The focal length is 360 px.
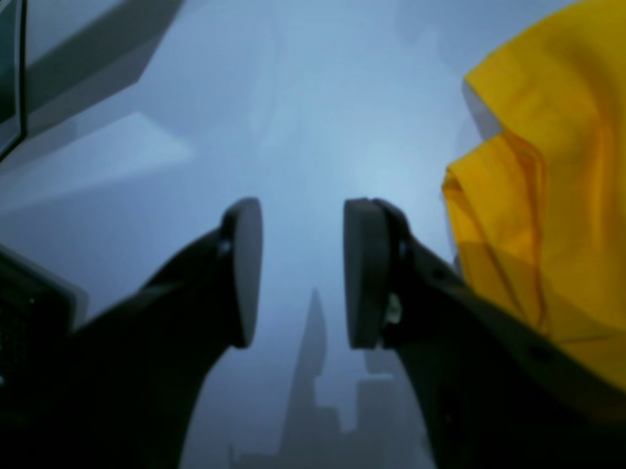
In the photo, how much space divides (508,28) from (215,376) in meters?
0.27

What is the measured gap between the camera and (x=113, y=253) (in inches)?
12.60

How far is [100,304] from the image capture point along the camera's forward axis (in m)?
0.33

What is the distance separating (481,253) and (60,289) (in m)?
0.39

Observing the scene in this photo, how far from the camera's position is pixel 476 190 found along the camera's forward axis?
14.6cm

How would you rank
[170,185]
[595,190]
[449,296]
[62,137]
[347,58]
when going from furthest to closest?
[62,137] > [170,185] > [347,58] > [595,190] > [449,296]

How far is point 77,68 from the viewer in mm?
375

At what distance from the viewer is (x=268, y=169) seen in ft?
0.76

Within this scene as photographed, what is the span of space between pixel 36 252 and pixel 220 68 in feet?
1.04

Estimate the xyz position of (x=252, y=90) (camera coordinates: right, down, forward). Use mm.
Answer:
(-42, -99, 245)

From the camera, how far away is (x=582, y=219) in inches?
5.32

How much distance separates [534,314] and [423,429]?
0.08 meters

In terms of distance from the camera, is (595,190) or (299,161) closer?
(595,190)

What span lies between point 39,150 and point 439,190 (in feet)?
1.49

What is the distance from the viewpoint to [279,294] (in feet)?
0.73

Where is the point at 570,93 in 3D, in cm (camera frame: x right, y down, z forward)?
(10.2, -5.6, 14.1)

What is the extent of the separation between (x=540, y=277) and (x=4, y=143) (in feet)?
1.92

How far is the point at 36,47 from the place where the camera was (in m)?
0.43

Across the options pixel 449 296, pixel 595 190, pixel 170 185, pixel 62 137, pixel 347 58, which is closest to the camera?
pixel 449 296

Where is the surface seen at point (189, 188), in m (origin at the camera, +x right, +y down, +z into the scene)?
(-0.095, -0.035, 0.271)

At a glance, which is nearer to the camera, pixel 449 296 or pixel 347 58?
pixel 449 296

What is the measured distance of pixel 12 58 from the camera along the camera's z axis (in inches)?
17.69

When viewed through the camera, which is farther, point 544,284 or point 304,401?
point 304,401
